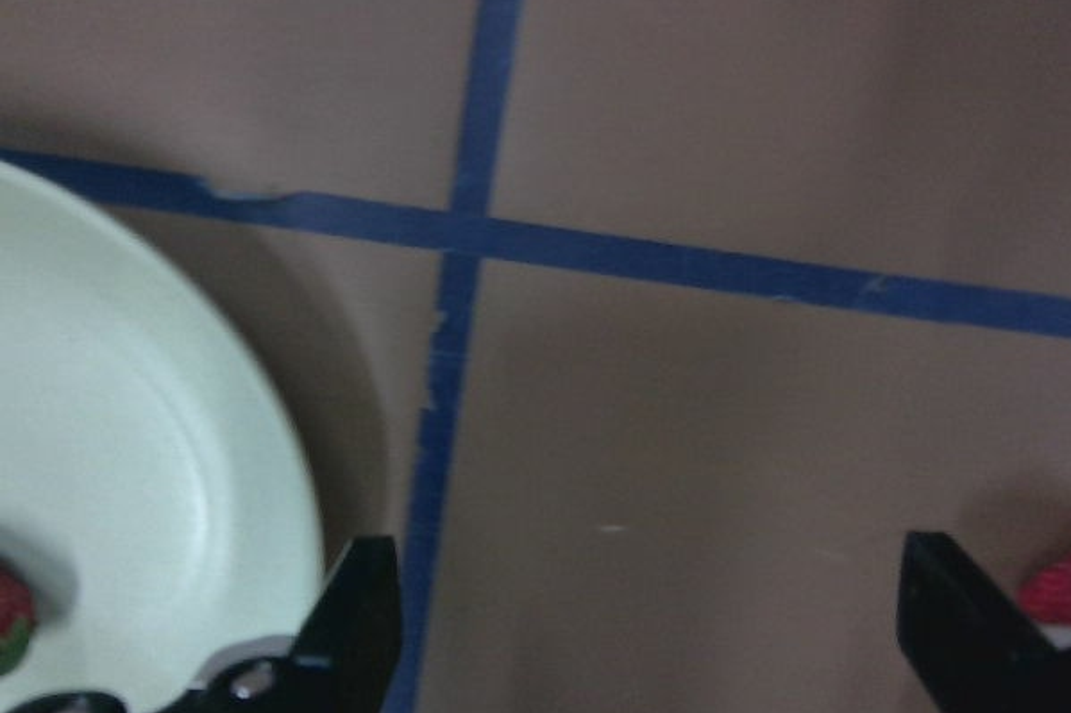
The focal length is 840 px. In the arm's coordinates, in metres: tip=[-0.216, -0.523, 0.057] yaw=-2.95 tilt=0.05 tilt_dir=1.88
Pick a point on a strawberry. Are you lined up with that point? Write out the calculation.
Strawberry: pixel (18, 612)
Where the gripper would land: (634, 450)
Offset right in the picture: about -0.164 m
Offset up in the picture: about -0.042 m
Picture right, in the arm's axes = (cos(yaw), sin(yaw)) = (cos(-2.95), sin(-2.95)) = (-0.982, -0.190)
Picture up, in the arm's axes = (-sin(yaw), cos(yaw)) = (0.190, -0.982)
Move = offset right * picture right + offset up * picture up = -0.164 * (-0.982, -0.190) + (-0.042) * (0.190, -0.982) = (0.153, 0.072) m
New position = tip + move = (-0.216, -0.523) + (0.153, 0.072) = (-0.063, -0.451) m
Distance to move = sqrt(0.153^2 + 0.072^2) = 0.169 m
Lined up (within 0.02 m)? 0.169 >= 0.02, so no
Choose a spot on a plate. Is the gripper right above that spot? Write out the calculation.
Plate: pixel (161, 531)
Where the gripper would land: (634, 450)
Offset right in the picture: about -0.124 m
Offset up in the picture: about -0.020 m
Picture right, in the arm's axes = (cos(yaw), sin(yaw)) = (cos(-2.95), sin(-2.95)) = (-0.982, -0.190)
Picture up, in the arm's axes = (-sin(yaw), cos(yaw)) = (0.190, -0.982)
Move = offset right * picture right + offset up * picture up = -0.124 * (-0.982, -0.190) + (-0.020) * (0.190, -0.982) = (0.118, 0.043) m
New position = tip + move = (-0.216, -0.523) + (0.118, 0.043) = (-0.098, -0.480) m
Distance to move = sqrt(0.118^2 + 0.043^2) = 0.126 m
Lined up (within 0.02 m)? 0.126 >= 0.02, so no
